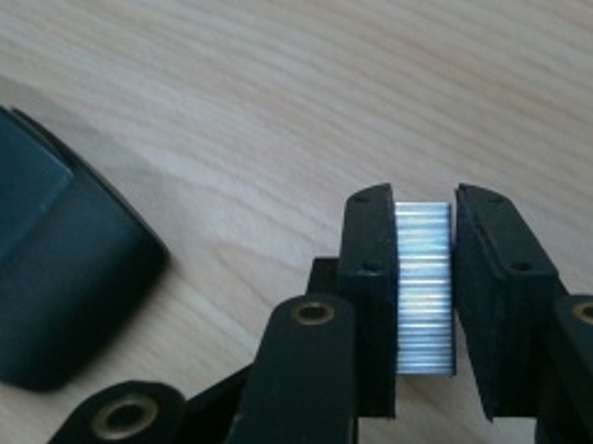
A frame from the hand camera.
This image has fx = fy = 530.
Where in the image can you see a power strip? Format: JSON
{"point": null}

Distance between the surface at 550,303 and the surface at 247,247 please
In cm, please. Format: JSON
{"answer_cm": 7.9}

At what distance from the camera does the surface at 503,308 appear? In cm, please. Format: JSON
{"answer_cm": 7.0}

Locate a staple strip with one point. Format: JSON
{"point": [425, 289]}

